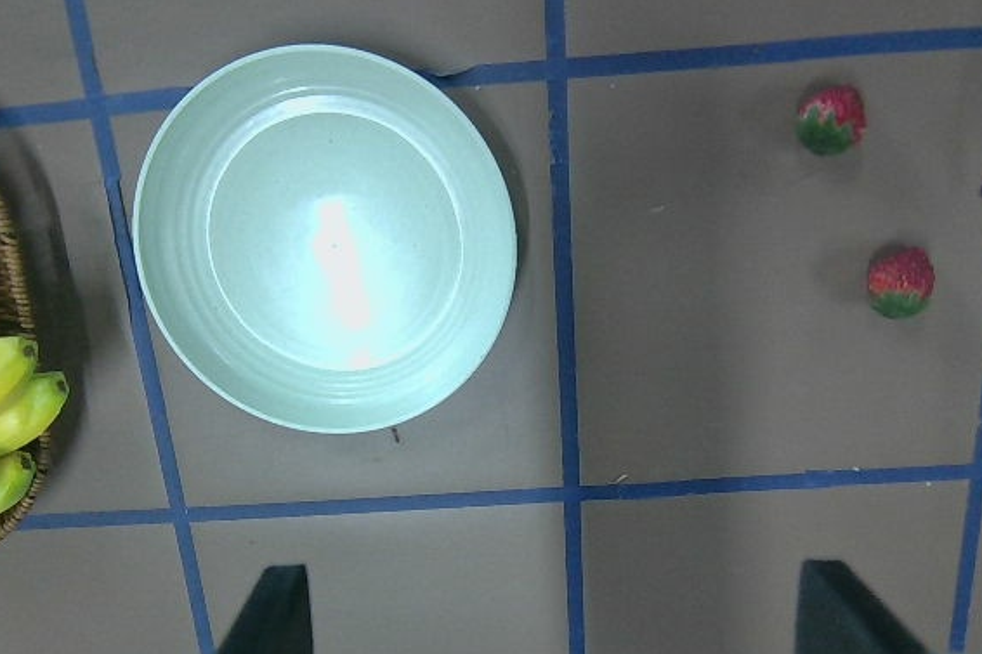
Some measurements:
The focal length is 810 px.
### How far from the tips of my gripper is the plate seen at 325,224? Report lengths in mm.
roughly 313 millimeters

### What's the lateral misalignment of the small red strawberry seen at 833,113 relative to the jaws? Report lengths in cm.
14.4 centimeters right

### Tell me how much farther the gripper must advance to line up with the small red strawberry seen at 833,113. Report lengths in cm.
roughly 26.0 centimeters

